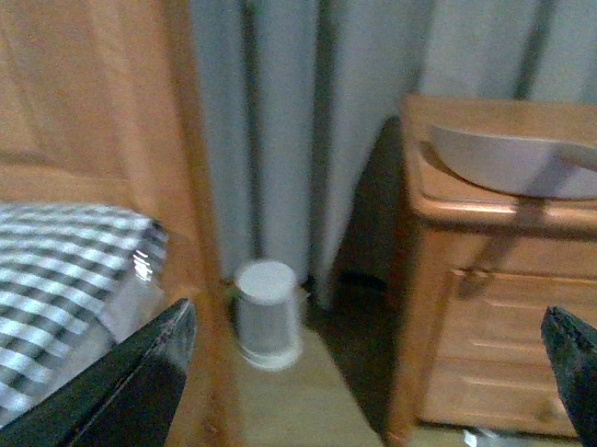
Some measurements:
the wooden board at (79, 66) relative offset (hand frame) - 216mm to the left, then 5mm up, then 301mm forward.
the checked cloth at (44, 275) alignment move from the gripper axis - 217mm to the left, then 121mm down.
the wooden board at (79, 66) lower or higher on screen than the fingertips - Higher.
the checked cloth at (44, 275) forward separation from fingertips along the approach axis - 180mm.
